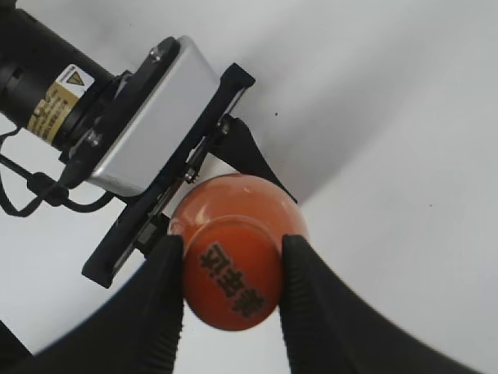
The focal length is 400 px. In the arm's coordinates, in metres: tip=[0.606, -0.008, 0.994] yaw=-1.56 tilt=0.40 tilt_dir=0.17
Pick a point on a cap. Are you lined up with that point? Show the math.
Cap: at (232, 277)
Where the gripper would land: (234, 267)
Offset right in the image ≈ 0.000 m
Offset up in the image ≈ 0.000 m
Image right, in the arm's axes = (cos(yaw), sin(yaw)) = (cos(-1.56), sin(-1.56)) = (0.011, -1.000)
Image up, in the arm's axes = (-sin(yaw), cos(yaw)) = (1.000, 0.011)
Move = offset right × image right + offset up × image up = 0.000 × (0.011, -1.000) + 0.000 × (1.000, 0.011) = (0.000, 0.000) m
Target = tip + move = (0.606, -0.008) + (0.000, 0.000) = (0.606, -0.008) m
Length of the move = √(0.000² + 0.000²) = 0.000 m
Lined up (within 0.02 m)? 0.000 < 0.02, so yes
